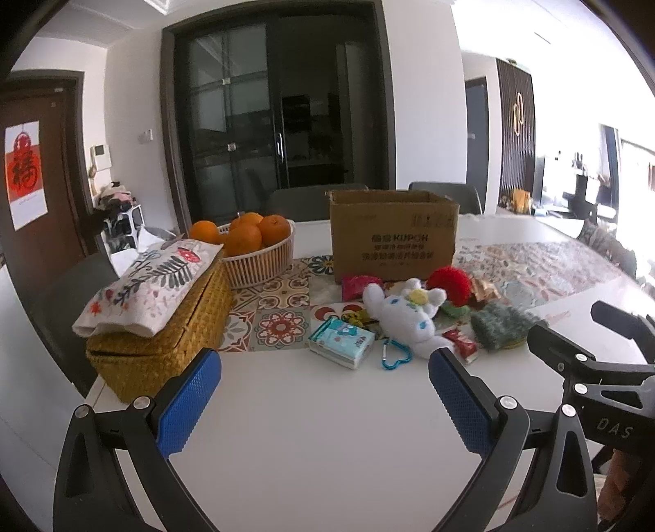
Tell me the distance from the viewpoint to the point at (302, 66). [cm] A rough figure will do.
133 cm
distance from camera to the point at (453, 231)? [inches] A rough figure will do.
16 in
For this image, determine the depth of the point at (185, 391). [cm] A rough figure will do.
7 cm
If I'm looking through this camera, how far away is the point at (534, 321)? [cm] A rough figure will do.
28 cm
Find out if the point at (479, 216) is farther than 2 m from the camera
no
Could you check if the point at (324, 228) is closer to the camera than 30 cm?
no
